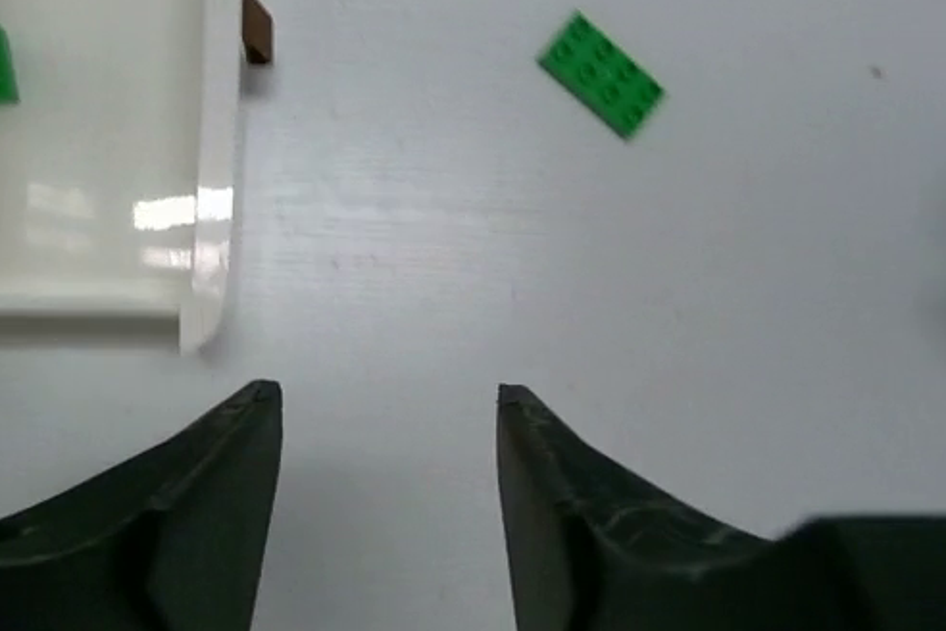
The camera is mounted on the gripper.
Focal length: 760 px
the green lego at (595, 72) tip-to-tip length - 2.4in.
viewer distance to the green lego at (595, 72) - 15.1in.
